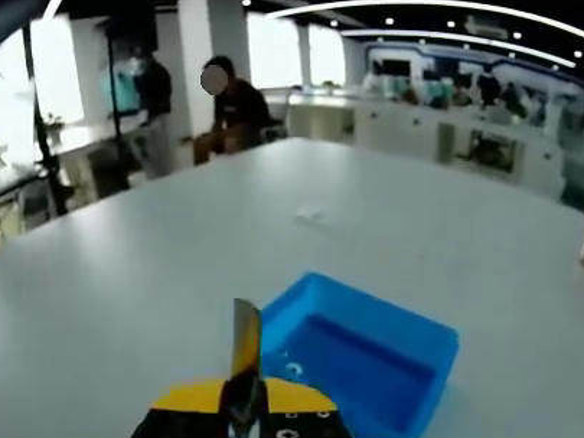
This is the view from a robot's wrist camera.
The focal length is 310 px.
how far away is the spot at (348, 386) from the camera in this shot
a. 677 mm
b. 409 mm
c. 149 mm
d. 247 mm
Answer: d. 247 mm
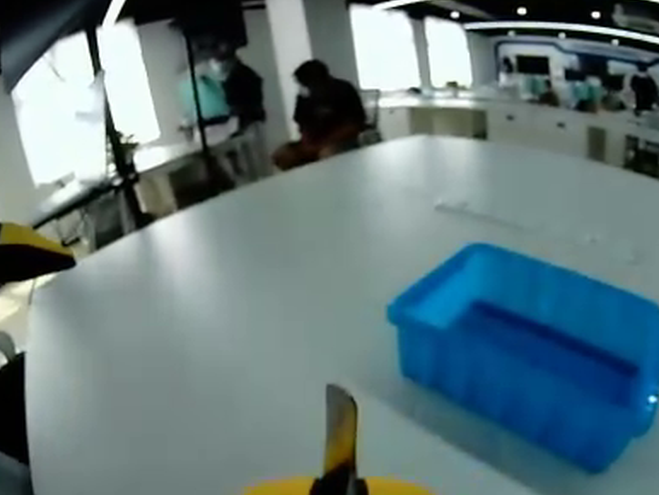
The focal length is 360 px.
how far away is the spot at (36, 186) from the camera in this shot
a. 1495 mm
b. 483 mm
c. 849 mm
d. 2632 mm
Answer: d. 2632 mm
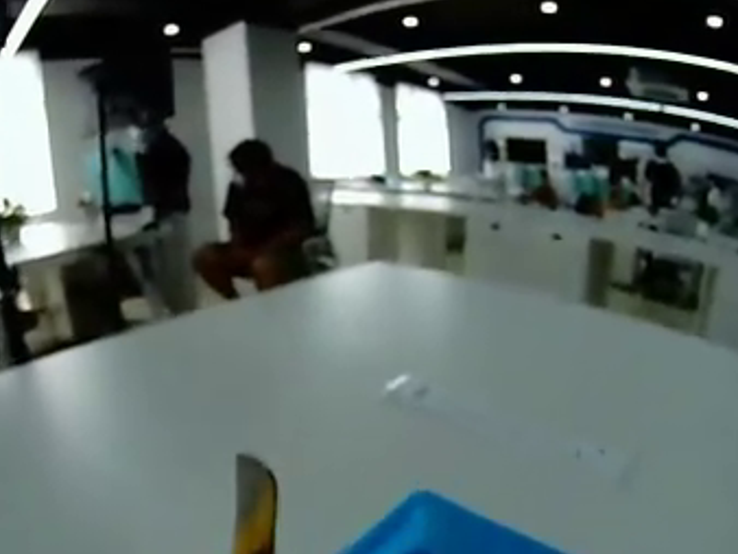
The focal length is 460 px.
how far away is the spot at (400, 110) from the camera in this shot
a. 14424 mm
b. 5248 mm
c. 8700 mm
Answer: b. 5248 mm
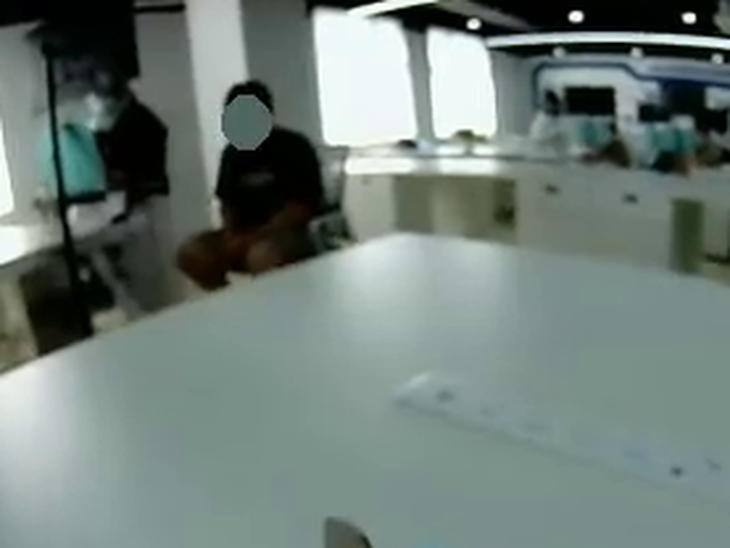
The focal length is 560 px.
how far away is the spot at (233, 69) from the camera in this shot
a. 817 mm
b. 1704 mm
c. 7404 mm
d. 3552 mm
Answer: d. 3552 mm
